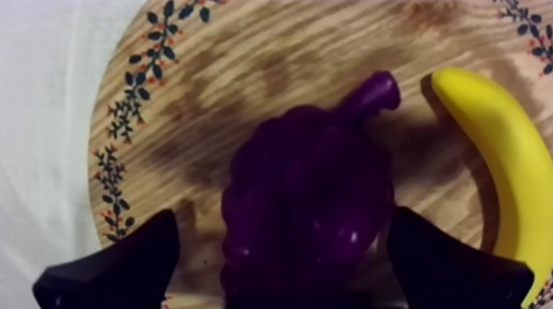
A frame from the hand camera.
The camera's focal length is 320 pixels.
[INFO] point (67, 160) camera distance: 7.5 inches
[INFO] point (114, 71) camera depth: 6.2 inches
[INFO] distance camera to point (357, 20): 5.5 inches
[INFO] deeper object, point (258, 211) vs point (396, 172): point (396, 172)
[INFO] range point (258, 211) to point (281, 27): 3.5 inches
